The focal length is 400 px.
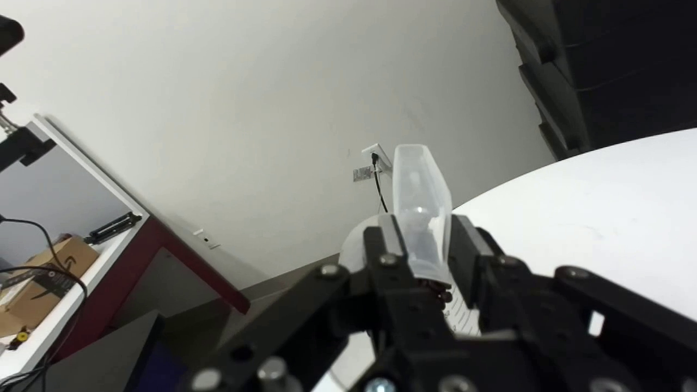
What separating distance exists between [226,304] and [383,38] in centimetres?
149.1

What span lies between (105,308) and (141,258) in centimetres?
24.3

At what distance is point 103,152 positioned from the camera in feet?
4.91

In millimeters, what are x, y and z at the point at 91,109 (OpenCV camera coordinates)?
(-889, -301, 1383)

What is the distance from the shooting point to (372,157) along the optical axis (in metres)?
1.45

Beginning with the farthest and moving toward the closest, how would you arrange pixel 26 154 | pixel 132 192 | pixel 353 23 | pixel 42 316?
pixel 132 192 > pixel 42 316 > pixel 353 23 > pixel 26 154

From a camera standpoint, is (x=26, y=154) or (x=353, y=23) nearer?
(x=26, y=154)

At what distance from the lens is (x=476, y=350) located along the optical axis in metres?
0.09

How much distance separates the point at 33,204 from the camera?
1613mm

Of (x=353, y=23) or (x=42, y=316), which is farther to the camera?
(x=42, y=316)

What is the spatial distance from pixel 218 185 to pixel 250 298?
2.293 feet

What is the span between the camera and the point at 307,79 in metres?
1.28

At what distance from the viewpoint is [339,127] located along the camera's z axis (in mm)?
1383

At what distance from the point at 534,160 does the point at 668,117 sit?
0.83 m

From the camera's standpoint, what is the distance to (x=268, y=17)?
1165mm

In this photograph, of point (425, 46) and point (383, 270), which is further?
point (425, 46)

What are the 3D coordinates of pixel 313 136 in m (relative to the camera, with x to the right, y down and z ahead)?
(-0.123, -0.212, 1.413)

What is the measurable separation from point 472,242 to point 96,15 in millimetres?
1423

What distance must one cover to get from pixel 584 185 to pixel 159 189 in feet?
4.97

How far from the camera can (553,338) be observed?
0.09 meters

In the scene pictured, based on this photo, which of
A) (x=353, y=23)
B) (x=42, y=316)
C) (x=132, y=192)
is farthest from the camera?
(x=132, y=192)

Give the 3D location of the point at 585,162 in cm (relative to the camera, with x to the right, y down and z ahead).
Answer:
(30.8, -4.4, 52.0)

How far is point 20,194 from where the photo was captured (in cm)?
158.1
